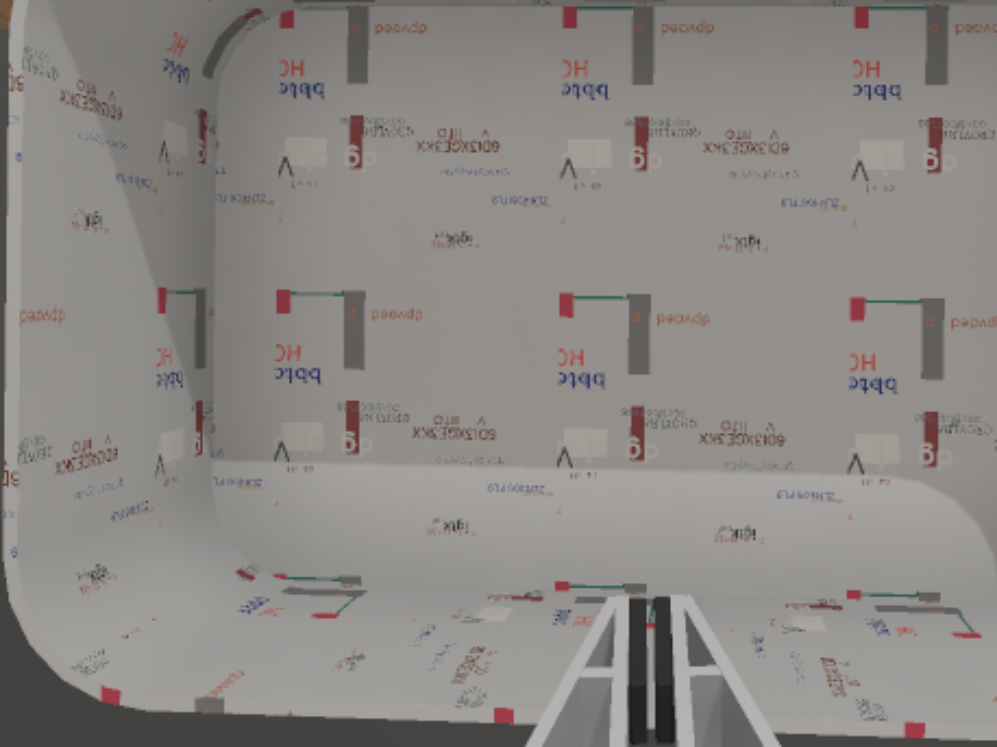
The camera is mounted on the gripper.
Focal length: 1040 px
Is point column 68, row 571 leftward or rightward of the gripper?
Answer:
left
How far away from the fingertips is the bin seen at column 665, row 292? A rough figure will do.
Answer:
0.15 m
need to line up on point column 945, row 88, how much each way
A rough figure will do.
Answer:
right by 0.08 m; up by 0.06 m
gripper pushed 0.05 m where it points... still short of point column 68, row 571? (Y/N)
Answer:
Y
